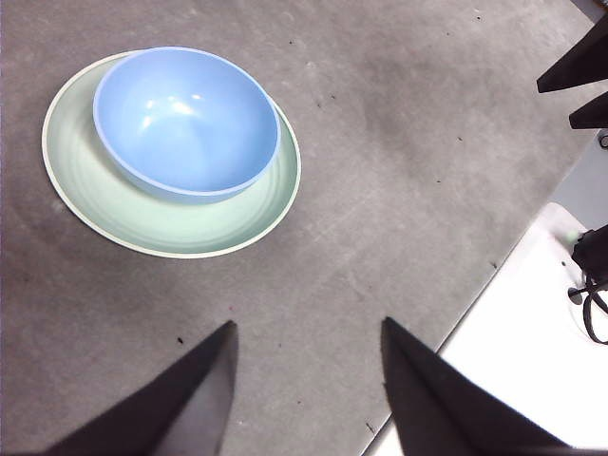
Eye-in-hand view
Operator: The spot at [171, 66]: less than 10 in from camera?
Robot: No.
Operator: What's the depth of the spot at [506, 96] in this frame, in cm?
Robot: The spot at [506, 96] sits about 59.5 cm away.
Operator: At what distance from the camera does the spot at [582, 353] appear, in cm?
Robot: It's about 44.4 cm away.
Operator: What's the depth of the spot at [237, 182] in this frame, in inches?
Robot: 14.4 in or so.
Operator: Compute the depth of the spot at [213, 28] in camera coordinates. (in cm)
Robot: Somewhere near 45.6 cm.
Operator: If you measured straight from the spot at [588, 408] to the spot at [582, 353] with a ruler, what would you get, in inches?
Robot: Around 2.1 in.
